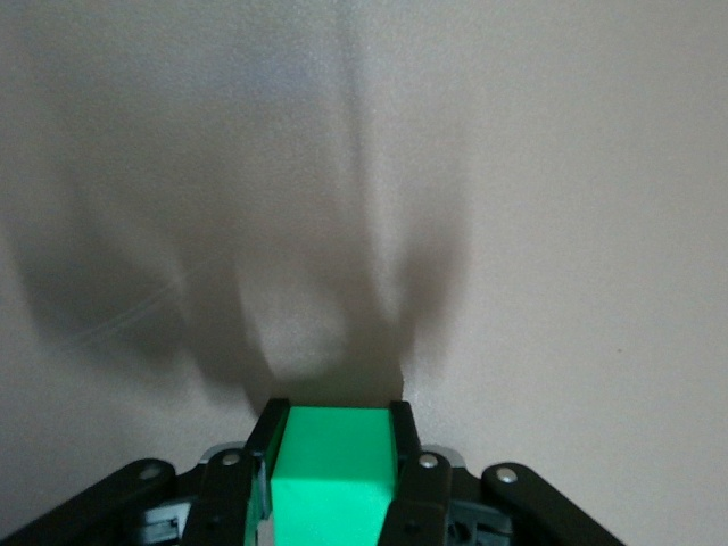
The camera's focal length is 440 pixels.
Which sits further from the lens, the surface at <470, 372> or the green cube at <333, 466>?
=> surface at <470, 372>
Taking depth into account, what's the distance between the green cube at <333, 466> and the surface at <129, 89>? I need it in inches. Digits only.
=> 4.7
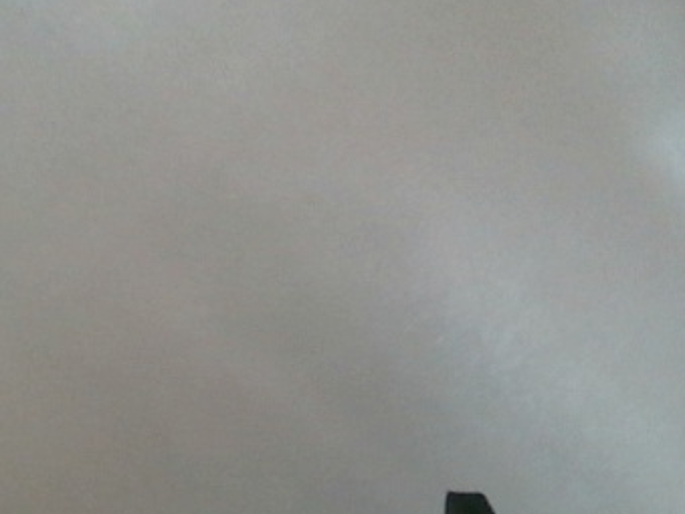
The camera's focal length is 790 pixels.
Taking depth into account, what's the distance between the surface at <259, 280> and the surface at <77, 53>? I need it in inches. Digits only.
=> 6.5
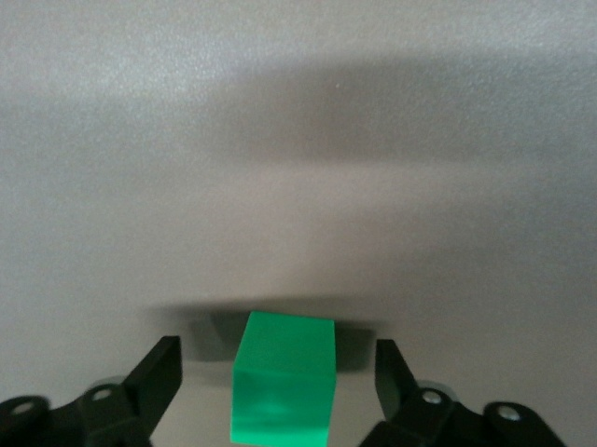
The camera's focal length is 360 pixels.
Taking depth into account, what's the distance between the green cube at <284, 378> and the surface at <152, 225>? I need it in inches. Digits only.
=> 3.0
